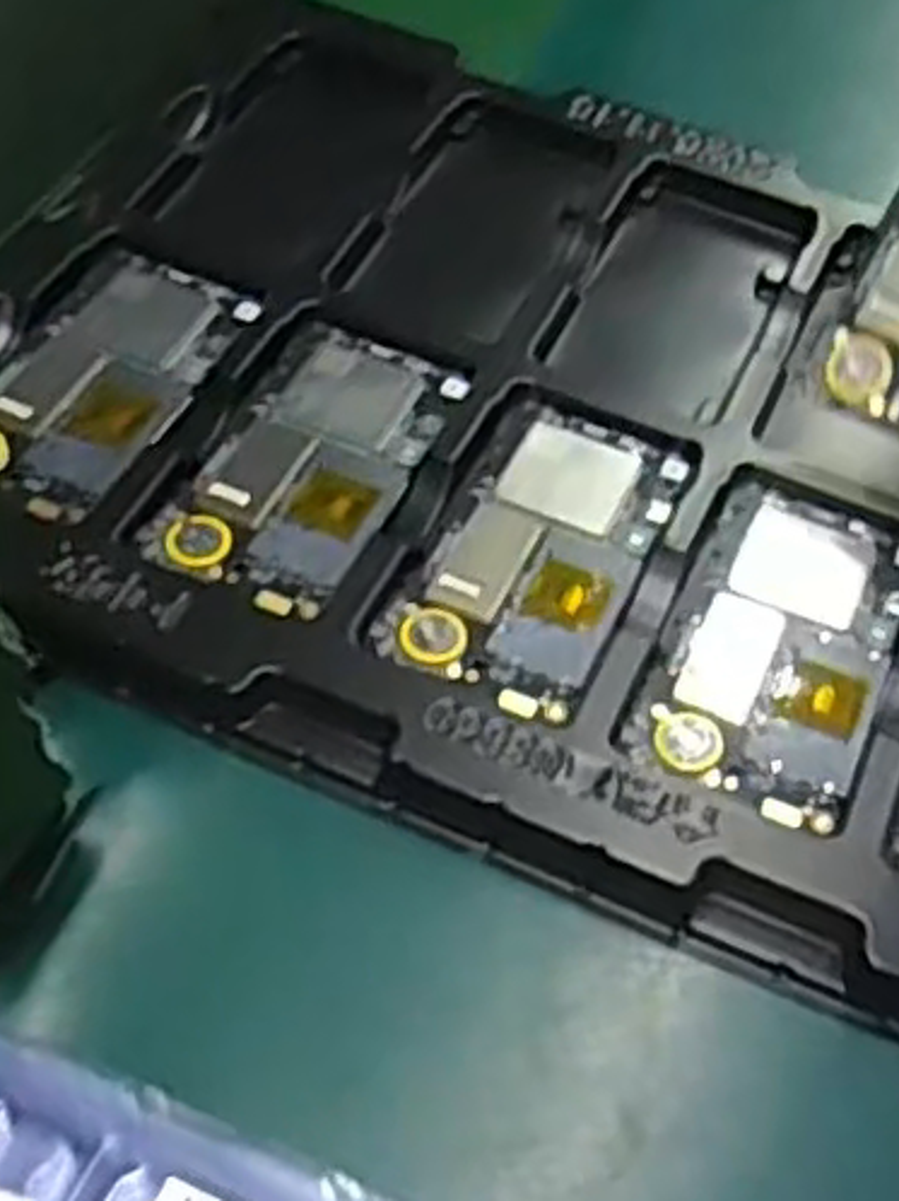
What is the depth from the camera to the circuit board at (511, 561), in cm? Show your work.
Edge pixels: (583, 417), (450, 684)
True size across the line of sight ~ 9.7 cm
Size in the image = sqrt((583 - 450)**2 + (684 - 417)**2) = 298 px
Focal length ~ 1490 px
Distance from the camera = focal length * true size / size in the image = 1490 * 9.7 / 298 = 48.5 cm
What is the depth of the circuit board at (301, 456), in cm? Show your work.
Edge pixels: (381, 344), (211, 582)
True size across the line of sight ~ 9.8 cm
Size in the image = sqrt((381 - 211)**2 + (582 - 344)**2) = 292 px
Distance from the camera = focal length * true size / size in the image = 1490 * 9.8 / 292 = 50.0 cm
